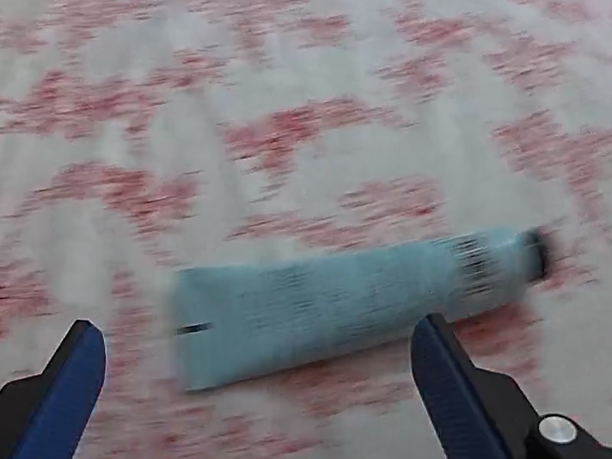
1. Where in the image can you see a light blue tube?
(353, 306)
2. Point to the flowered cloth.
(177, 61)
